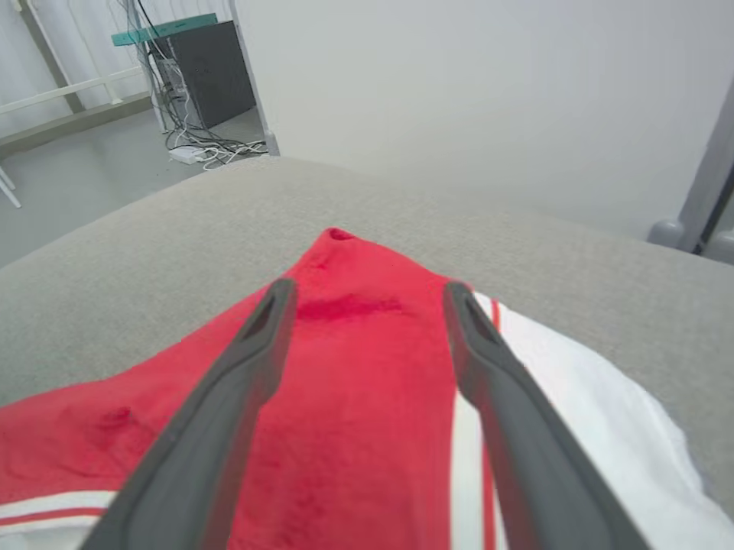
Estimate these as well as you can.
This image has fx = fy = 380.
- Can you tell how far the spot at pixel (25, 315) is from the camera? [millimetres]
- 313 mm
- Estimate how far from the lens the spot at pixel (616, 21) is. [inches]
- 16.6 in
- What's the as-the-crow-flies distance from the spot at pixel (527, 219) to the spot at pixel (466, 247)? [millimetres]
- 80 mm
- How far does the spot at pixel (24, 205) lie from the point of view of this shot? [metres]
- 1.559 m
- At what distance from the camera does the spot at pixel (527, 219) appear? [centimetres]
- 33.7 cm
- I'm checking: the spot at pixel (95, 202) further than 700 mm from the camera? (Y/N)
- Y
